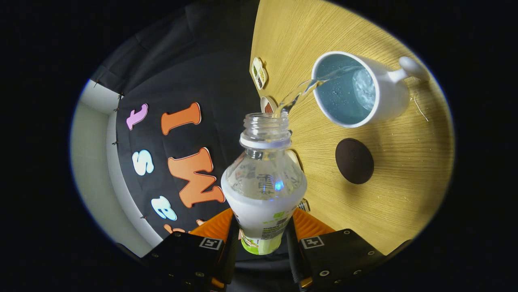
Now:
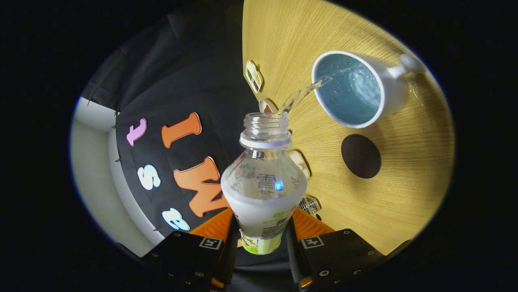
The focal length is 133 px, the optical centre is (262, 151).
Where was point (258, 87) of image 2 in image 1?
[262, 84]
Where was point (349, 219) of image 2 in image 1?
[336, 224]
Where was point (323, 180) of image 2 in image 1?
[315, 182]
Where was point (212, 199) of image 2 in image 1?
[203, 190]
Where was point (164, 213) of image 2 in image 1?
[153, 201]
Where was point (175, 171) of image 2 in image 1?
[170, 159]
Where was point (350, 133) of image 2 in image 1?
[346, 137]
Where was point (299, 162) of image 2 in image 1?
[295, 162]
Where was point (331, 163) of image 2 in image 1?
[324, 166]
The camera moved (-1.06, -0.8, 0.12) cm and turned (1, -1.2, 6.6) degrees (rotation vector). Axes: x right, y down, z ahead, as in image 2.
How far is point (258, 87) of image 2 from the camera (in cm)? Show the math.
Match in image 1: (262, 84)
Lens distortion: too large to triangulate
Estimated depth ≈ 59.0 cm
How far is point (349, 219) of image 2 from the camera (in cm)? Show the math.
Match in image 1: (336, 224)
Lens distortion: too large to triangulate
Estimated depth ≈ 34.8 cm
